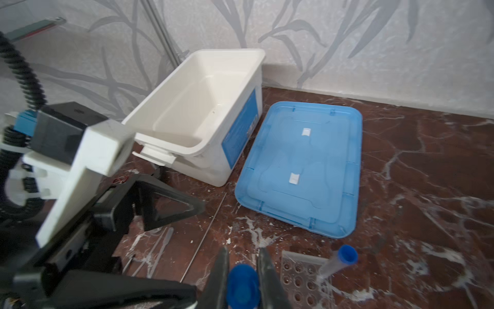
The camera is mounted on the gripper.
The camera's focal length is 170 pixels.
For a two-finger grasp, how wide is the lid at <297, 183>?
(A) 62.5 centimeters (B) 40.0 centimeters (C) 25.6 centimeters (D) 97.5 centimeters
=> C
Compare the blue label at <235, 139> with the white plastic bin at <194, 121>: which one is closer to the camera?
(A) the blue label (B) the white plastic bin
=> A
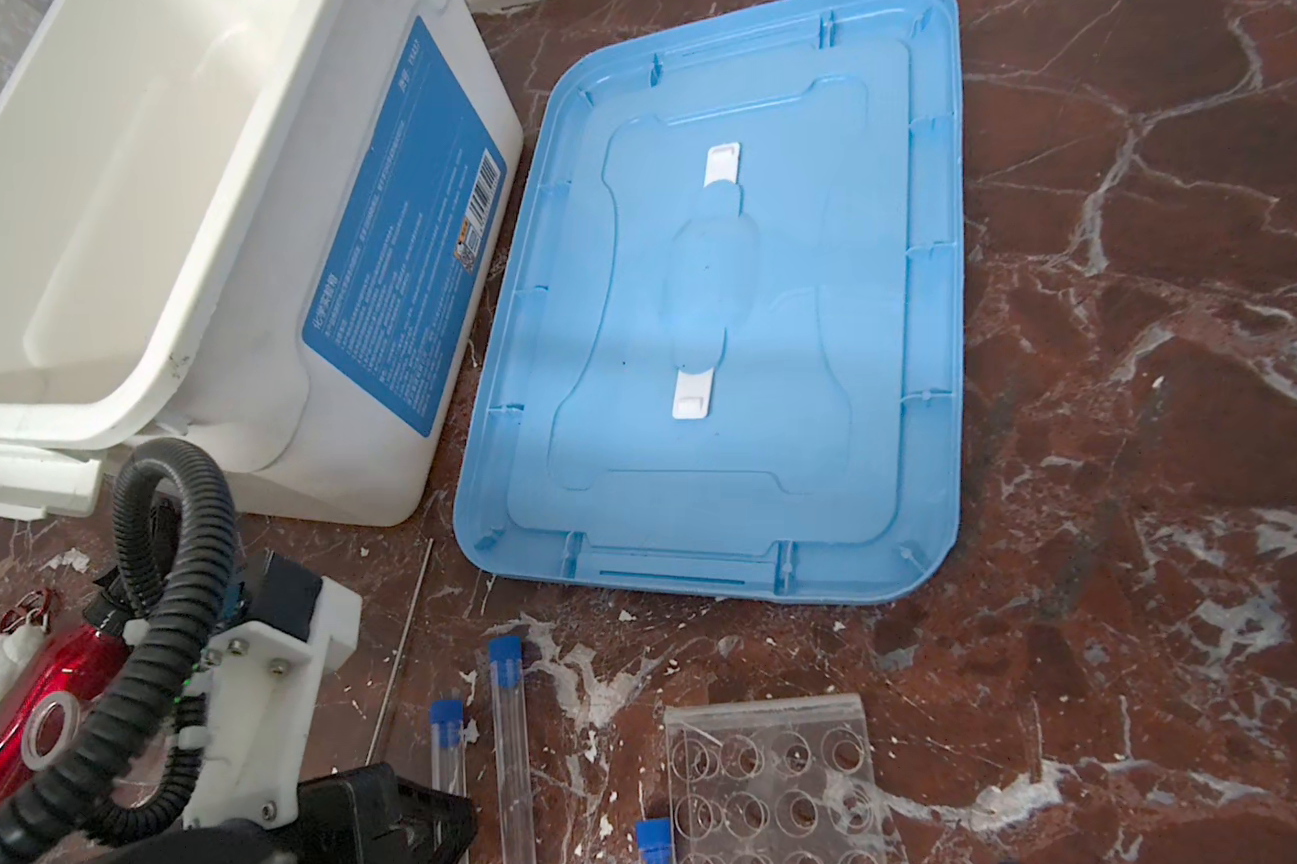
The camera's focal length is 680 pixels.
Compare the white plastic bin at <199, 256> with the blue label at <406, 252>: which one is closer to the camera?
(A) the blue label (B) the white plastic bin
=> B
